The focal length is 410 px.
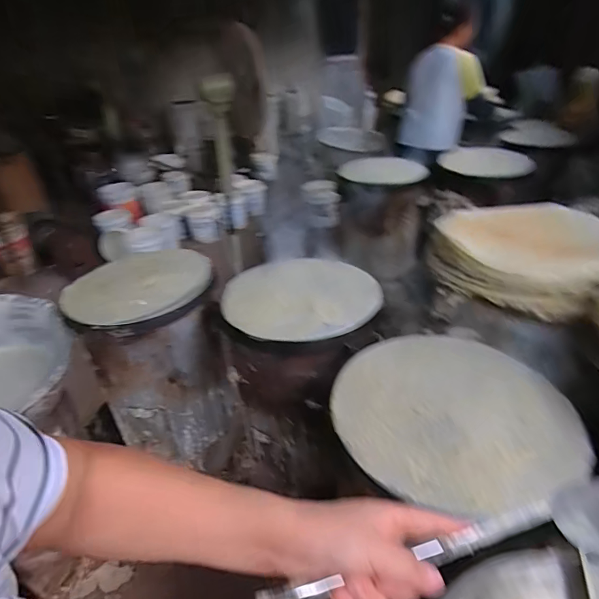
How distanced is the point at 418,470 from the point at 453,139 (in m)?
2.195

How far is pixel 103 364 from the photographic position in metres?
1.064

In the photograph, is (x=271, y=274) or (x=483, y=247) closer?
(x=483, y=247)

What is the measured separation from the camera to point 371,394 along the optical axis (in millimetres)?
671

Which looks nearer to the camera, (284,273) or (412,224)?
(284,273)

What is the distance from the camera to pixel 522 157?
5.405 ft

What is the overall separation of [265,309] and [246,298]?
0.080 m

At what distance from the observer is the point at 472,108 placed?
2237 mm

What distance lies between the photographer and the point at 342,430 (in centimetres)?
63.1

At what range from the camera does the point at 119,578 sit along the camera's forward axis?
1.233m

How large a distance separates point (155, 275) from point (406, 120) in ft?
5.907

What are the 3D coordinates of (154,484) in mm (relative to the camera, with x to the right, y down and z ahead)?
(-109, 140, 310)

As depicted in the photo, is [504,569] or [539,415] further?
[539,415]

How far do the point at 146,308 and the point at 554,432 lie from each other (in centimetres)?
84.7

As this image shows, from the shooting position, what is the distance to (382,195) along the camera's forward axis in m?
1.792

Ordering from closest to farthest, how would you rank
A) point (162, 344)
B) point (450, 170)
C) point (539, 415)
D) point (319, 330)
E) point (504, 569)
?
point (504, 569)
point (539, 415)
point (319, 330)
point (162, 344)
point (450, 170)

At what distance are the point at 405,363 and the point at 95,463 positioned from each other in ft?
1.719

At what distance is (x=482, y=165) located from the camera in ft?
5.499

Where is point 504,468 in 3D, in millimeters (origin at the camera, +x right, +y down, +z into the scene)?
(281, 232, 565)

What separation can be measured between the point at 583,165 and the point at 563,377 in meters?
1.021

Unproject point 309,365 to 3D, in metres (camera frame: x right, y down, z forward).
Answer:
(0.021, 0.140, 0.868)

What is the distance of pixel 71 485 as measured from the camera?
0.984 ft

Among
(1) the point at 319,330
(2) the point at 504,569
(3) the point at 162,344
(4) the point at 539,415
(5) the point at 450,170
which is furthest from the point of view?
(5) the point at 450,170
